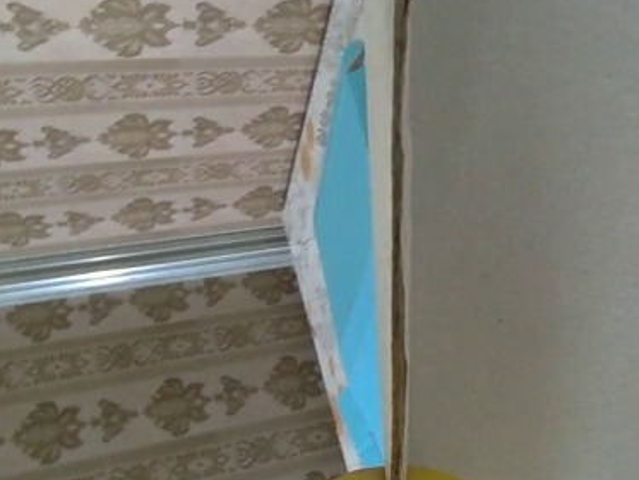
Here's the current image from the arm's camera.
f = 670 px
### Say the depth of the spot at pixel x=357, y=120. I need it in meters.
The spot at pixel x=357, y=120 sits about 0.476m away.

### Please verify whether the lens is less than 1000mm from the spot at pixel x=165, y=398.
Yes

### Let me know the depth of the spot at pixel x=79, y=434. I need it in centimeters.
I'd say 75.1cm.

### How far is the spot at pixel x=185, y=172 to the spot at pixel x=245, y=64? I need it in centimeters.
I get 16.9cm.

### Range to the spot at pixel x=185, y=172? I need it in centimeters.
Somewhere near 73.9cm.

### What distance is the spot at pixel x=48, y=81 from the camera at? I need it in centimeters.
Roughly 58.5cm from the viewpoint.

